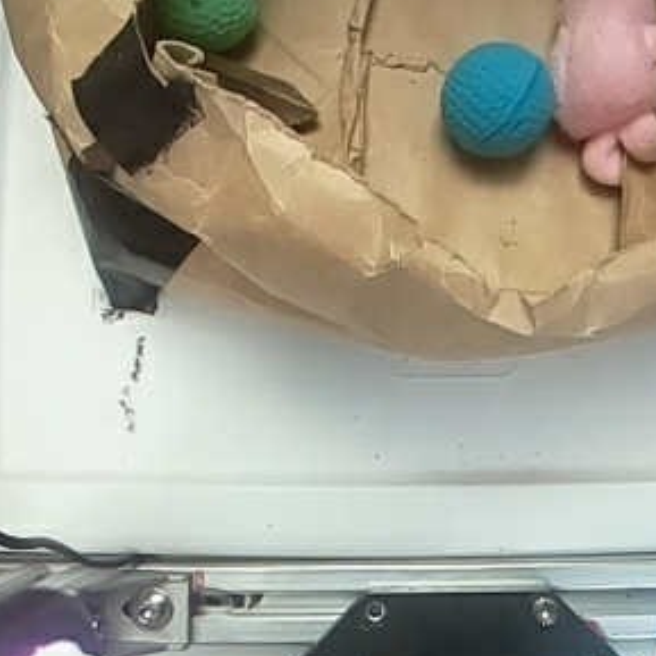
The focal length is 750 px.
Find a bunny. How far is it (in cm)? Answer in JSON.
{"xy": [616, 44], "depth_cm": 25.3}
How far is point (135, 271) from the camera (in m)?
0.25
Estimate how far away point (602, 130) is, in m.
0.27
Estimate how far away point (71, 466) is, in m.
0.28
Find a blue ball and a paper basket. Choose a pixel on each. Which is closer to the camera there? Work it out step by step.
Blue ball: pixel (498, 98), depth: about 25.4 cm
Paper basket: pixel (414, 259), depth: about 15.6 cm
Compare the depths: 15.6 < 25.4
Answer: paper basket
